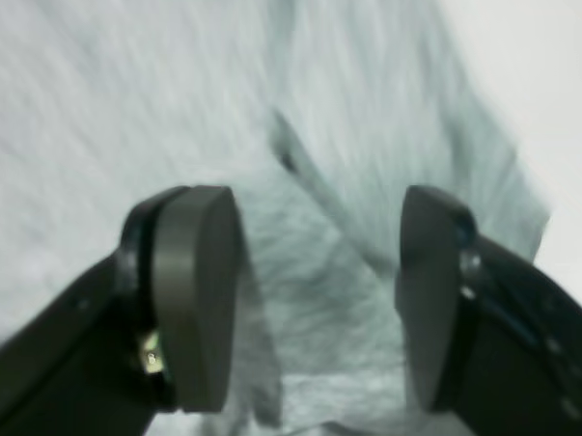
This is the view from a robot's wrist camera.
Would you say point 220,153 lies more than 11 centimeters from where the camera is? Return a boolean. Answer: true
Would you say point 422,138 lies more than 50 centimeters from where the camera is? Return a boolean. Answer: false
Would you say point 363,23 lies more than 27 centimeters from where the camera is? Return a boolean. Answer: false
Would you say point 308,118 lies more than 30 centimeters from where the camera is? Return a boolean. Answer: false
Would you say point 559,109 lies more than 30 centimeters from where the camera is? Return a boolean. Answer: false
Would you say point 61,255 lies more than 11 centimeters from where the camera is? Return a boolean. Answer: true
